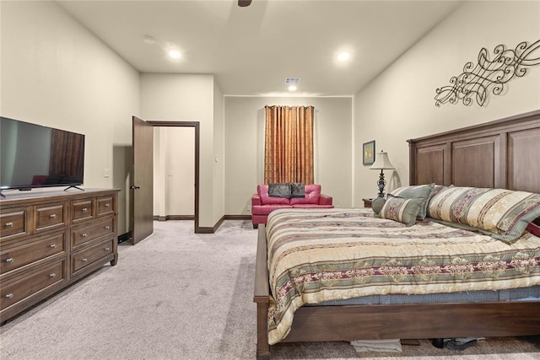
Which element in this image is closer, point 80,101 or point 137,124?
point 80,101

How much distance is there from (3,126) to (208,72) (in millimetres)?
3166

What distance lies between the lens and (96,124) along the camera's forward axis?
11.3ft

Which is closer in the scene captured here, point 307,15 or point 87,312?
point 87,312

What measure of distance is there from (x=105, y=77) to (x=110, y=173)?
135 cm

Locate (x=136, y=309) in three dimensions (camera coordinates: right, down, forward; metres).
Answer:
(-1.05, 1.02, 2.03)

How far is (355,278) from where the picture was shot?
1431mm

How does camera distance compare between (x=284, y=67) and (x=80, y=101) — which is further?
(x=284, y=67)

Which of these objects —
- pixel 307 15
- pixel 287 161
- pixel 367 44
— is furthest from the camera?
pixel 287 161

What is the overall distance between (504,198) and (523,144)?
613 mm

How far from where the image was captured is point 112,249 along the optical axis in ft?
9.89

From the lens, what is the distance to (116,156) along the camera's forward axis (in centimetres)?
391

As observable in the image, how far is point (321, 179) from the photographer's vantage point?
20.4 feet

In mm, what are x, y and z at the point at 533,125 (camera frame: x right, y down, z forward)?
(2008, -418, 1971)

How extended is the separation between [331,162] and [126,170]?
14.1 feet

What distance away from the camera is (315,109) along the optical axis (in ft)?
20.2

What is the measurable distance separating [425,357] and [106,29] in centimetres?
449

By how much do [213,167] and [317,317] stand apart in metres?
3.77

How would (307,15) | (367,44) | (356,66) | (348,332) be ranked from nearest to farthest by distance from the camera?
(348,332) → (307,15) → (367,44) → (356,66)

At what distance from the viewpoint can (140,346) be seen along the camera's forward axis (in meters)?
1.60

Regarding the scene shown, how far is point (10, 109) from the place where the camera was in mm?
2258

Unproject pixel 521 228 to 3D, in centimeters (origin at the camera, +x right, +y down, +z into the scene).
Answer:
(158, 31, 162)

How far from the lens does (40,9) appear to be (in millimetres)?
2551
